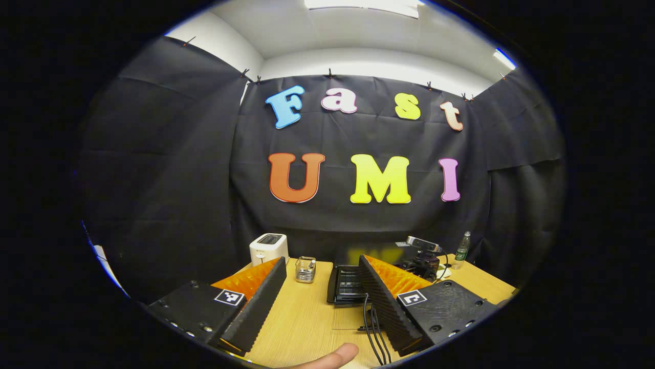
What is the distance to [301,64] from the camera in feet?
3.367

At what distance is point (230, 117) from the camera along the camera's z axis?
798mm

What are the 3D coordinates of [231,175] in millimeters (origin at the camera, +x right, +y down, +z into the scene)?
(-559, -82, 855)

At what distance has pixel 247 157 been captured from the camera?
87.5 cm

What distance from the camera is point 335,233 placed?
81.2 centimetres

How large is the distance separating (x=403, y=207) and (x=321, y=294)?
63.9 cm

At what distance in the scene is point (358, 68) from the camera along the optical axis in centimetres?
96.8

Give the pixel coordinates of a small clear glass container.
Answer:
[305,269]

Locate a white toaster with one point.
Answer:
(268, 248)

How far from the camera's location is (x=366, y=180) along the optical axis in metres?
0.849

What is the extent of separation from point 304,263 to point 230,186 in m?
0.651

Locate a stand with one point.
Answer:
(423, 253)

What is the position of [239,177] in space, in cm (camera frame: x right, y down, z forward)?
(-49.9, -6.7, 86.1)

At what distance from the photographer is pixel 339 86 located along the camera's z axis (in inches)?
36.62

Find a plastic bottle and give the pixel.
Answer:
[462, 249]

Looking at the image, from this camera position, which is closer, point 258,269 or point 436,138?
point 258,269

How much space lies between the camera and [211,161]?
709 mm

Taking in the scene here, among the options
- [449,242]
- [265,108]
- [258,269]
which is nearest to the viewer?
[258,269]

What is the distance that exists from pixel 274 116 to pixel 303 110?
19.4 centimetres

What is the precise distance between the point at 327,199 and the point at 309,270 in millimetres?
414

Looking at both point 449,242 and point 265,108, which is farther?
point 265,108
